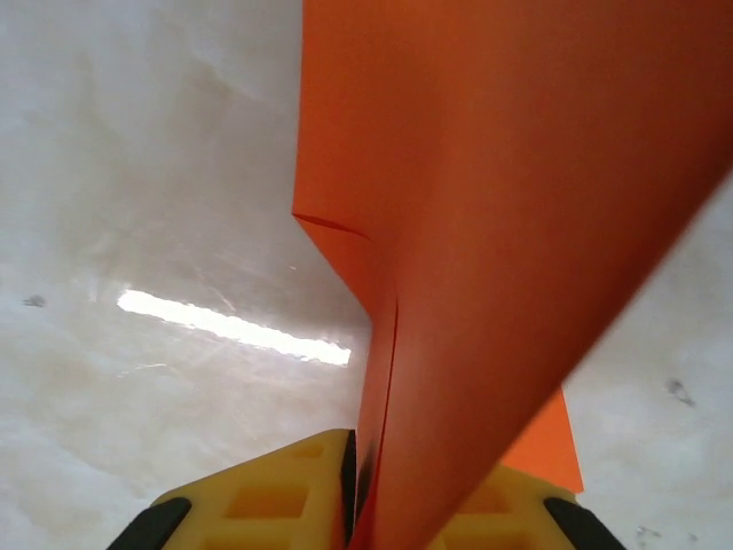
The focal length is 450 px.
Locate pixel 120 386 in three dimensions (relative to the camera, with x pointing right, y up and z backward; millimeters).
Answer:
(-70, -30, -127)

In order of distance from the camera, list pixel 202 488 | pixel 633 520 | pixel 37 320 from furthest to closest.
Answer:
pixel 633 520 > pixel 37 320 > pixel 202 488

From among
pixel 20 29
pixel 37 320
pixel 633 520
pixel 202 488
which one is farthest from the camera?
pixel 633 520

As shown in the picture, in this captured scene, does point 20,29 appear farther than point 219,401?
No

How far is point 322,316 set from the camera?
0.394 ft

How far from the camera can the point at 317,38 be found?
9.8cm

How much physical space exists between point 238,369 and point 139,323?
29mm

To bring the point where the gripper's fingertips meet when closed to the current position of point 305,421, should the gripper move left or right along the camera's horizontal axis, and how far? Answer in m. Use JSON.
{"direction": "left", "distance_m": 0.019}

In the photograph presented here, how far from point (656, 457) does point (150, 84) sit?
173 millimetres

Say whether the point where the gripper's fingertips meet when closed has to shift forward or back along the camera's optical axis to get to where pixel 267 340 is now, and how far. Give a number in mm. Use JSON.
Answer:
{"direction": "forward", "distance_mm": 29}

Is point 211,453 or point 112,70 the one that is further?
point 211,453

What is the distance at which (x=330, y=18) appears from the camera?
9.6 centimetres

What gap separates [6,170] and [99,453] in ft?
0.274

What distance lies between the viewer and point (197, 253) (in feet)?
0.374

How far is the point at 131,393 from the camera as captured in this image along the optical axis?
0.418 ft

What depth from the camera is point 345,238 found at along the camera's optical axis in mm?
112

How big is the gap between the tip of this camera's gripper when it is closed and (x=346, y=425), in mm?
39

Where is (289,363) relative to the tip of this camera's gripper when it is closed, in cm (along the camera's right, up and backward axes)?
(-2.2, 1.2, -3.2)

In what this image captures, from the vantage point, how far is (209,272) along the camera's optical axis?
0.116 m

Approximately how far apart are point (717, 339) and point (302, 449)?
11.8 centimetres

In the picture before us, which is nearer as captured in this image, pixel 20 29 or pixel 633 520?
pixel 20 29

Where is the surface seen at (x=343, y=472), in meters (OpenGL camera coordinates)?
(-0.004, -0.032, -0.074)

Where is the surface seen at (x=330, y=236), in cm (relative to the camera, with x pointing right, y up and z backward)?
(-0.9, 1.1, -11.3)

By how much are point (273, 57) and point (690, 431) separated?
0.155 m

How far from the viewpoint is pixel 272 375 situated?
126 mm

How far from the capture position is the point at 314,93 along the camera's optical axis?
0.102m

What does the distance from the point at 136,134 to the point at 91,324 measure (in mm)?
53
